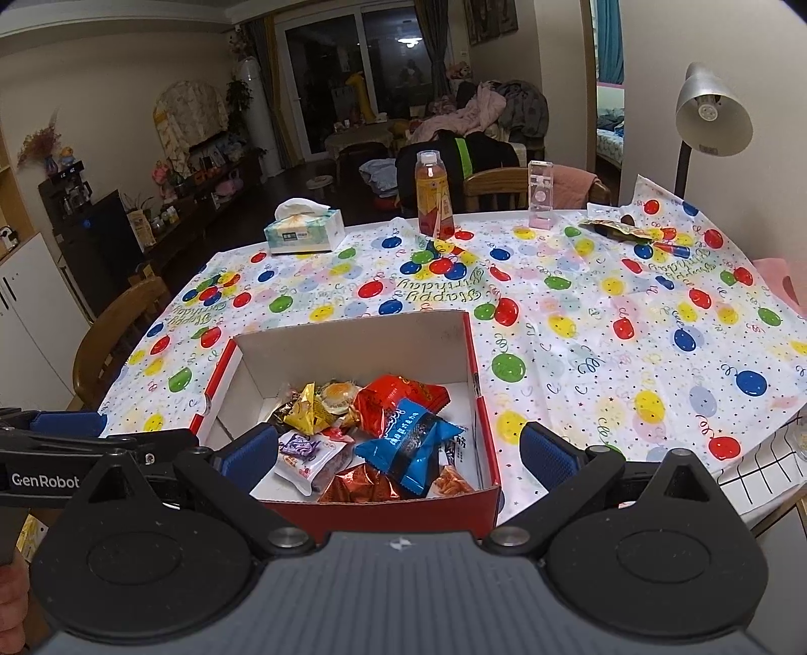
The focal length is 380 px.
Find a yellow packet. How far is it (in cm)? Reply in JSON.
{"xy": [306, 417], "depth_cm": 37.5}
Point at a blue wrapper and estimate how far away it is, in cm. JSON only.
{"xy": [404, 453], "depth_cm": 29.9}
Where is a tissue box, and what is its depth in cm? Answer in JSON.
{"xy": [301, 233], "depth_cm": 76.6}
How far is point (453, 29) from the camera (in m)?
3.520
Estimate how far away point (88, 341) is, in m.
0.641
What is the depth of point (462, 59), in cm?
379.9
